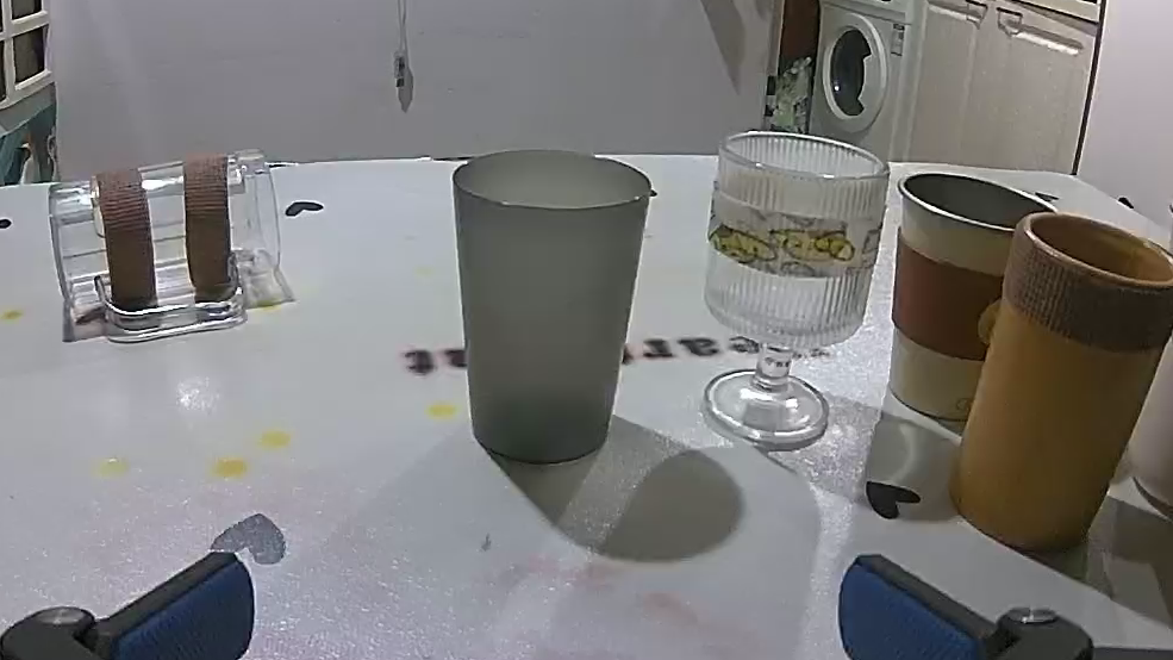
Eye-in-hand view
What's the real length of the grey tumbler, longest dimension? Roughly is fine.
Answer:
Around 13 cm.
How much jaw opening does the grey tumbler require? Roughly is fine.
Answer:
Around 6 cm.
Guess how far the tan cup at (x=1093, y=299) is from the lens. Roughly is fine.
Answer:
Around 27 cm.
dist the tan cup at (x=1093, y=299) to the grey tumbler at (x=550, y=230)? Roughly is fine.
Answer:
Around 20 cm.
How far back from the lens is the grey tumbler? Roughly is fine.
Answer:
Around 31 cm.
